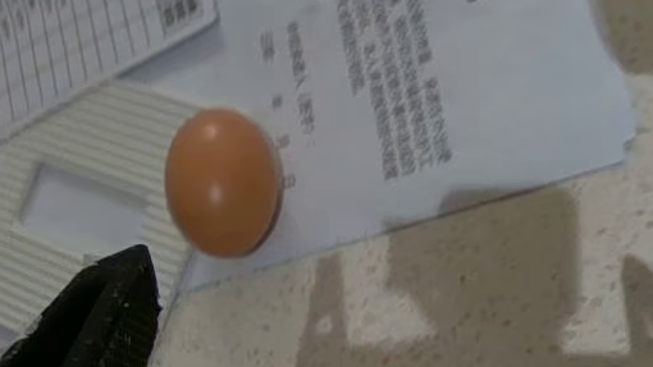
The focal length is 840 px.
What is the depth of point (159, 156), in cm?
37.2
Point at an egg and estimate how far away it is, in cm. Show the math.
Position in the image: (223, 171)
Opposite edges: (223, 109), (223, 256)
Size in pixels = 256 - 109 = 147 px
Physical size ≈ 5.8 cm
Depth = focal length × physical size / size in pixels = 840 × 5.8 / 147 = 33.1 cm
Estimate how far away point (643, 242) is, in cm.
29.7
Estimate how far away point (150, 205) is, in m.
0.369
